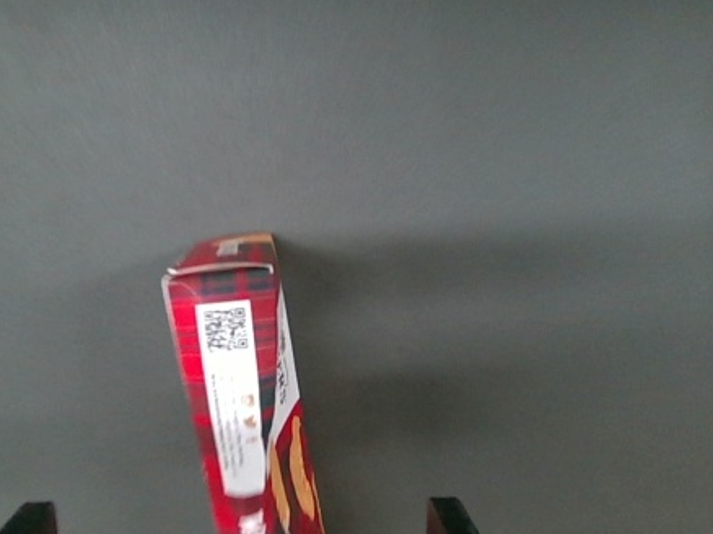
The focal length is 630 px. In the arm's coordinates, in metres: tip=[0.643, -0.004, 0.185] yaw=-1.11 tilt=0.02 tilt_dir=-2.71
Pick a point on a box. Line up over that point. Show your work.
Box: pixel (248, 407)
Spot straight below the gripper: (249, 416)
Offset right in the picture ≈ 0.000 m
Offset up in the picture ≈ 0.004 m
Picture right, in the arm's axes = (cos(yaw), sin(yaw)) = (cos(-1.11), sin(-1.11)) = (0.445, -0.896)
Picture up, in the arm's axes = (-sin(yaw), cos(yaw)) = (0.896, 0.445)
Move = offset right × picture right + offset up × picture up = 0.000 × (0.445, -0.896) + 0.004 × (0.896, 0.445) = (0.004, 0.002) m
Target = tip + move = (0.643, -0.004) + (0.004, 0.002) = (0.647, -0.002) m
Length of the move = √(0.004² + 0.002²) = 0.004 m
Lined up before moving (within 0.02 m)? 0.004 < 0.02, so yes
